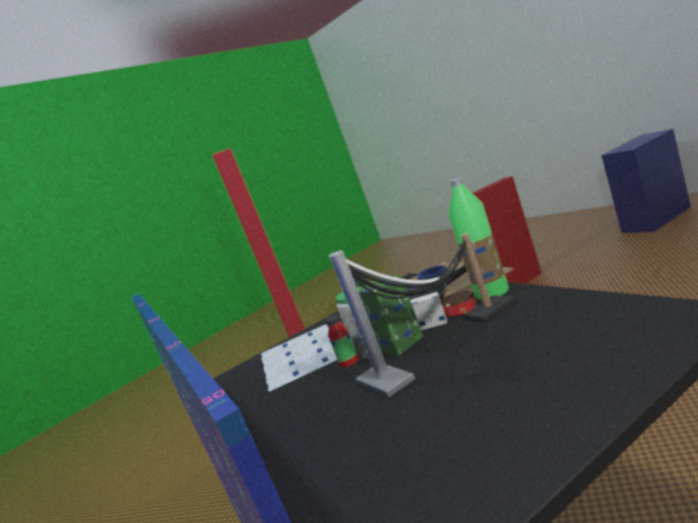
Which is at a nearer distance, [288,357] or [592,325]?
[592,325]

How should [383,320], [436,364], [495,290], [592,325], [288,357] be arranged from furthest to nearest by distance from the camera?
[288,357] > [495,290] > [383,320] > [436,364] > [592,325]

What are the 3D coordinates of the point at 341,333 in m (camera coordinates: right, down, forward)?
(-0.018, 0.169, 1.173)

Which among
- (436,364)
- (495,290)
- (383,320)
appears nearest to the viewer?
(436,364)

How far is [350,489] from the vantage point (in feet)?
2.480

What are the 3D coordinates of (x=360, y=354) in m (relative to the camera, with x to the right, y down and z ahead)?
(0.029, 0.224, 1.195)

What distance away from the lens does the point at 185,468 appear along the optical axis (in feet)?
8.248

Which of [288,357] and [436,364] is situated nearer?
[436,364]

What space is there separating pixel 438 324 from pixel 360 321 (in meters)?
0.295

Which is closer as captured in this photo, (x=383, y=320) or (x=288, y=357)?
(x=383, y=320)

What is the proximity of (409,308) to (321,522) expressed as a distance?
0.549m

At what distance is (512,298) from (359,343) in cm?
38.0

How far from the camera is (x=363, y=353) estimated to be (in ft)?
3.912

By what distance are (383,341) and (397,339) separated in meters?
0.039

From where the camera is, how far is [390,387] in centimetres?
97.9

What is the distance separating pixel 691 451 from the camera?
1.453 metres

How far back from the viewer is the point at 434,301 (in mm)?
1200

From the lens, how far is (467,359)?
1.000 m

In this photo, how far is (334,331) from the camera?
117.4cm

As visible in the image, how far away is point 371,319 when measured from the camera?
1.156 metres

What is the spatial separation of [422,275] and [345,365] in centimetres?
52.3

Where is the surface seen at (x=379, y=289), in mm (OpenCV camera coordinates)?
(64, 59, 1027)

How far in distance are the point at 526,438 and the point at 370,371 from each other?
419mm
